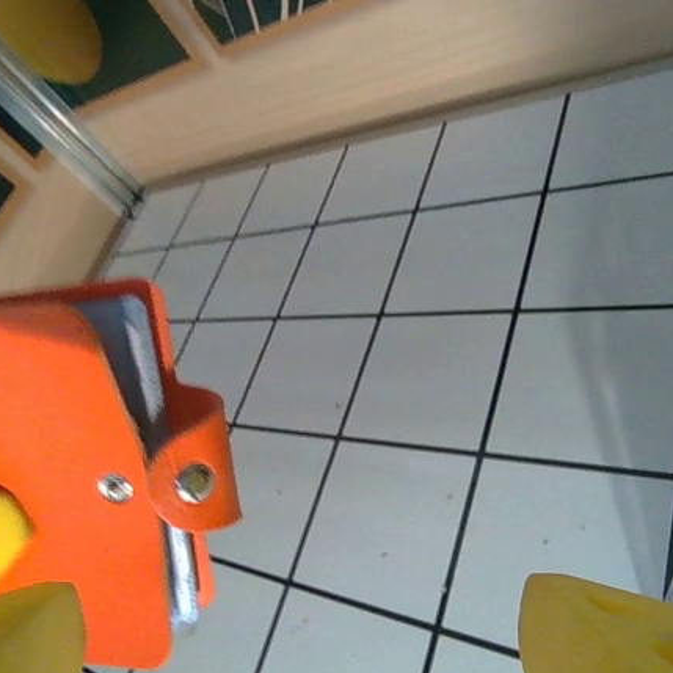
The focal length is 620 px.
Q1. Where is the card holder seen at x=21, y=408 left-right relative to the gripper fingers, and how far?
[A] left 6.8 cm [B] right 6.8 cm
A1. [A]

Q2. How far forward until the jaws are level with the card holder seen at x=21, y=408?
[A] 1.9 cm [B] 1.0 cm [C] 6.7 cm [D] 3.5 cm
A2. [C]

